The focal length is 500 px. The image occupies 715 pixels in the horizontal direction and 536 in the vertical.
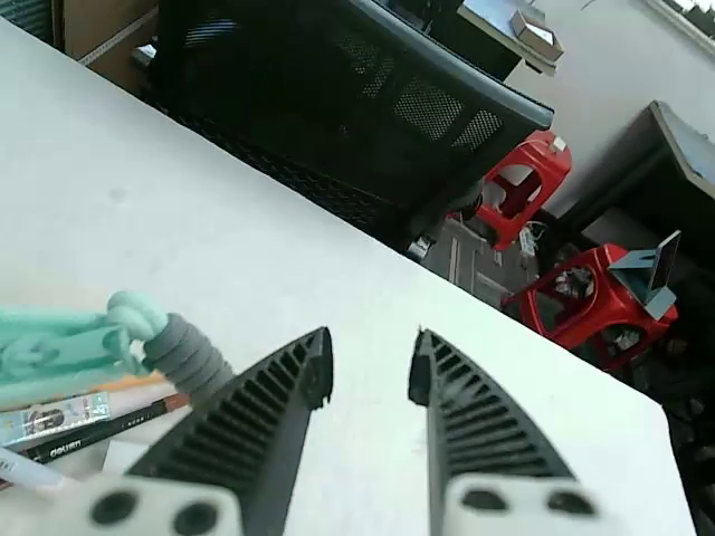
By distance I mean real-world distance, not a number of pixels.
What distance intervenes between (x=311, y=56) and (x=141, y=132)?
0.629 ft

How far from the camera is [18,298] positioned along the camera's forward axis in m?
0.328

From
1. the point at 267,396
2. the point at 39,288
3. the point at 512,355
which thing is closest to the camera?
the point at 267,396

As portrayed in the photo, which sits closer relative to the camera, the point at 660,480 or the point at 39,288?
the point at 39,288

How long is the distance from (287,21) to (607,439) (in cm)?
53.7

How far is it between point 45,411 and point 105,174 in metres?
0.213

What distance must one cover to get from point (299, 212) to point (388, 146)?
0.166 m

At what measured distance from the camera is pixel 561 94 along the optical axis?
1.991m

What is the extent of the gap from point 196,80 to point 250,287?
1.170 ft

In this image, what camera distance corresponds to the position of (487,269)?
2011 millimetres

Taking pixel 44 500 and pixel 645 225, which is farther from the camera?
pixel 645 225

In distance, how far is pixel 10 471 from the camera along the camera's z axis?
0.867 ft

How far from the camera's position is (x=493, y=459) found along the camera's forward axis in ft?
0.289

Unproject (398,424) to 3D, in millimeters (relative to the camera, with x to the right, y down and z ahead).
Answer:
(24, 127, 409)

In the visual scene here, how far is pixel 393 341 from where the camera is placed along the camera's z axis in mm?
464

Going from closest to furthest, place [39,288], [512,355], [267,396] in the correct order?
[267,396]
[39,288]
[512,355]

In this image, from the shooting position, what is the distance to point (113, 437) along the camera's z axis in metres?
0.300

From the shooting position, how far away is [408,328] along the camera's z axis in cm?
48.3

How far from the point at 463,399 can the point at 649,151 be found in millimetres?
2226

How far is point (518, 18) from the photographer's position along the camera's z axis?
153.4 cm

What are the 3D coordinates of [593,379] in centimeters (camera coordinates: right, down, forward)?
(25.8, 12.7, 57.8)

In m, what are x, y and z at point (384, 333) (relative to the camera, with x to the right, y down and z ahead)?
(0.015, 0.060, 0.465)

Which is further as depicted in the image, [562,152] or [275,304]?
[562,152]
